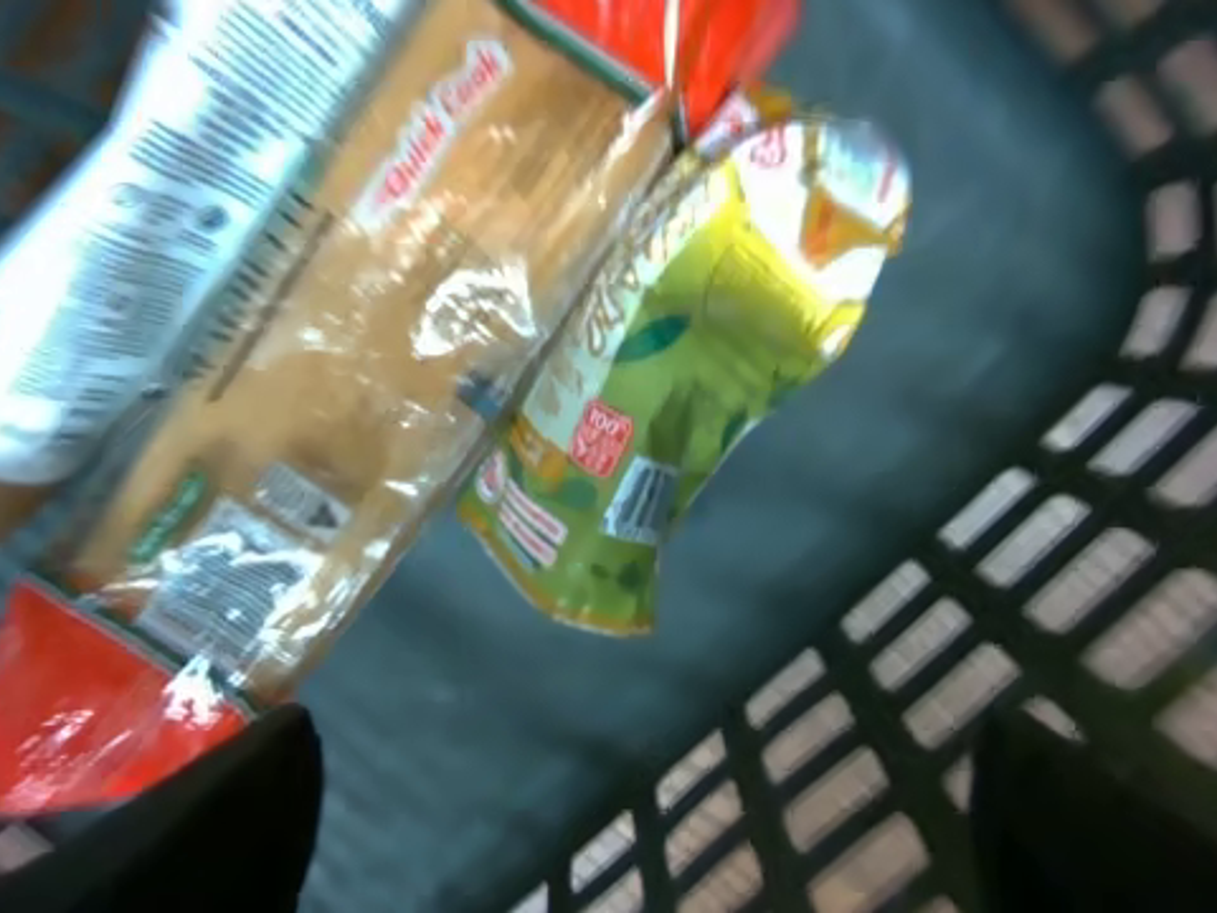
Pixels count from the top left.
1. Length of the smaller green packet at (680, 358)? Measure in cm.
13.2 cm
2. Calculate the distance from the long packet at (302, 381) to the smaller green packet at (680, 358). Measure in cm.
9.1 cm
